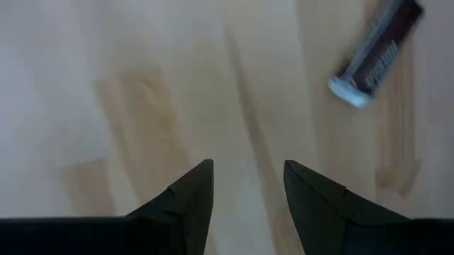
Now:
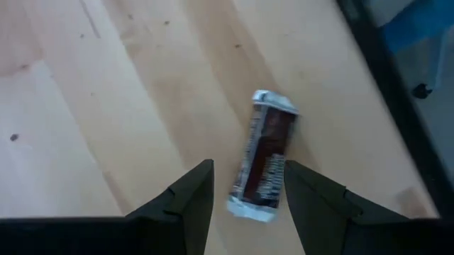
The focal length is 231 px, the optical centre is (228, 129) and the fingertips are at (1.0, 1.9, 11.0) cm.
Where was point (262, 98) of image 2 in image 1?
out of view
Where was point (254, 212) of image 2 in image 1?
[353, 96]
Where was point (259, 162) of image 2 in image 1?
[376, 48]
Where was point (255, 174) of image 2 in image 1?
[368, 59]
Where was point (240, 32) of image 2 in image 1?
out of view
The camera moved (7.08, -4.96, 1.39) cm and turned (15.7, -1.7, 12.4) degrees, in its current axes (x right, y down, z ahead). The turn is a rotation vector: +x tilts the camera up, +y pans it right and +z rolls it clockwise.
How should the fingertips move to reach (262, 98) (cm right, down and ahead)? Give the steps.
Same point in image 1: out of view, so can't triangulate
Estimated depth ≈ 14.3 cm
Right of the camera = (x - centre x) × depth / focal length = (262 - 228) × 14.3 / 231 = 2.1 cm
Down from the camera = (y - centre y) × depth / focal length = (98 - 129) × 14.3 / 231 = -1.9 cm
From the fingertips = (right, down, depth) - fingertips = (2.1, -1.9, 14.3) - (1.0, 1.9, 11.0) = (1.1, -3.8, 3.3) cm
Would the fingertips close on that exact spot? no
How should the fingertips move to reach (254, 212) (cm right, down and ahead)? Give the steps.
Same point in image 1: (353, 96)
Lens distortion: small
Corrected for the turn = (353, 96) rotated by (-15.7, 1.7, -12.4) degrees = (357, 132)
Shift in x = 357 - 254 = 103 px
Pixels from centre = 357 - 228 = 129 px
Depth = (focal length × move right - pixels from centre × move ahead) / shift = (231 × 7.08 - 129 × 1.39) / 103 = (1635.48 - 179.31) / 103 = 1456.17 / 103 = 14.1 cm
Right of the camera = (x - centre x) × depth / focal length = (254 - 228) × 14.1 / 231 = 1.6 cm
Down from the camera = (y - centre y) × depth / focal length = (212 - 129) × 14.1 / 231 = 5.1 cm
From the fingertips = (right, down, depth) - fingertips = (1.6, 5.1, 14.1) - (1.0, 1.9, 11.0) = (0.6, 3.2, 3.1) cm
Would the fingertips close on that exact spot? no
